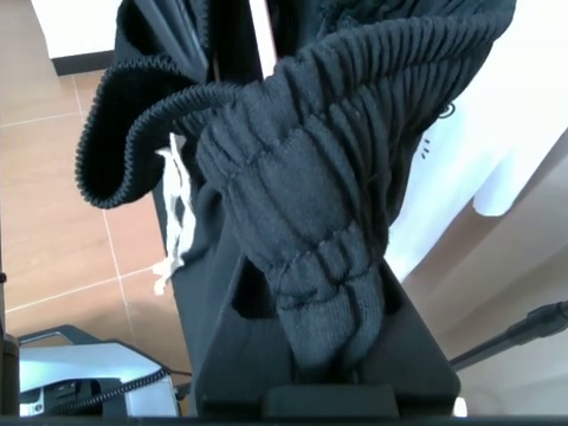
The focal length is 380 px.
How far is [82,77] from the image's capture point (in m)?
1.740

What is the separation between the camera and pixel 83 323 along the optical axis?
114.1cm

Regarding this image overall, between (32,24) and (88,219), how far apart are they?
4.142 ft

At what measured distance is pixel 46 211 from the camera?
1323 mm

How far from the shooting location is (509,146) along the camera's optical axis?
2.136 ft

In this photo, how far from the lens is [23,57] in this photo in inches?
68.20

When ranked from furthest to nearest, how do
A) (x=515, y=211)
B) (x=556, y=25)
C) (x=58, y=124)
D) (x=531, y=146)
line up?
(x=58, y=124) > (x=515, y=211) > (x=531, y=146) > (x=556, y=25)

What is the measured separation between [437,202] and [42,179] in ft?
4.454

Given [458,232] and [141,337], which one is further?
[141,337]

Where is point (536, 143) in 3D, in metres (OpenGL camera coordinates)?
(0.401, 0.110, -0.613)

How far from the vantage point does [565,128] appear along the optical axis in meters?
0.575

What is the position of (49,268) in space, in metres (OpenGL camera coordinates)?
(-0.766, -0.179, -1.213)

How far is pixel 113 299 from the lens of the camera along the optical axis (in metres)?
1.202

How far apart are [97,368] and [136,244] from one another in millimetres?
550

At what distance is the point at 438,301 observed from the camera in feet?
3.541

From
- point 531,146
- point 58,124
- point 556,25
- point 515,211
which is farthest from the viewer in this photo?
point 58,124

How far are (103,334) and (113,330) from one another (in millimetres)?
28

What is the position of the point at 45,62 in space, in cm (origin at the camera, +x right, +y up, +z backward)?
(-111.8, 70.8, -174.1)

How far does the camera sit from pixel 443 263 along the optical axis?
3.217 ft

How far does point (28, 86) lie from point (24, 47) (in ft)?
0.975

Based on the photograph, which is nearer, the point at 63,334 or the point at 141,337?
the point at 63,334

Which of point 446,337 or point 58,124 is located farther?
point 58,124

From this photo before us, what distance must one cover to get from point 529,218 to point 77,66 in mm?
1863
